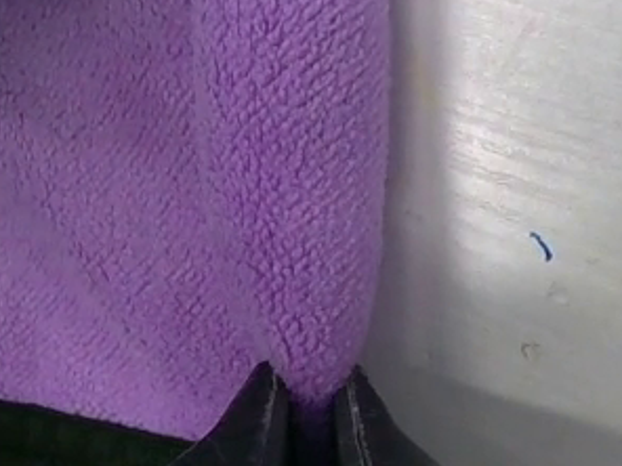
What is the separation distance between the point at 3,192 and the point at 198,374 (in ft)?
0.193

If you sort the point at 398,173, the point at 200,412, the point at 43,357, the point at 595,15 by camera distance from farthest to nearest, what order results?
the point at 43,357 > the point at 200,412 > the point at 398,173 > the point at 595,15

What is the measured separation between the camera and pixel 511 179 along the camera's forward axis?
129 mm

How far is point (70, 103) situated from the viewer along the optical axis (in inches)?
6.41

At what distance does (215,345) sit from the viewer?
15.5 centimetres

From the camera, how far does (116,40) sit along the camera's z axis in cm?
15.4

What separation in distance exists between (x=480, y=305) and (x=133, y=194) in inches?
2.71

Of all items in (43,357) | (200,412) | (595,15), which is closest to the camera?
(595,15)

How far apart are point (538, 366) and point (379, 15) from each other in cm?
6.1

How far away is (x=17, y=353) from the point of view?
0.186m

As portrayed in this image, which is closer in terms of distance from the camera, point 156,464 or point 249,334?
point 249,334

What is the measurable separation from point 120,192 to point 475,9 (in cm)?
7.5

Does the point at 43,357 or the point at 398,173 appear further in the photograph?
the point at 43,357

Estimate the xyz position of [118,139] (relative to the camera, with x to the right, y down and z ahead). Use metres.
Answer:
(-0.037, -0.018, 0.159)

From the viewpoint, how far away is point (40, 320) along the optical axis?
179mm

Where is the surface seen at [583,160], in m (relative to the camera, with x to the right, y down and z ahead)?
(0.040, -0.011, 0.123)

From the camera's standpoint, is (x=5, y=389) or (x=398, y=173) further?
(x=5, y=389)

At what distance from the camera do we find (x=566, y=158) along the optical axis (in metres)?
0.124

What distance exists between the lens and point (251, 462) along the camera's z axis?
0.319ft

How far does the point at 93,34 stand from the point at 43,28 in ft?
0.038

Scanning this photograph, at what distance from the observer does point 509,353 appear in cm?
13.6

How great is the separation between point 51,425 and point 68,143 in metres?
0.065

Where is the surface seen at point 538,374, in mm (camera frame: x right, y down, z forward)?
(37, 23, 134)
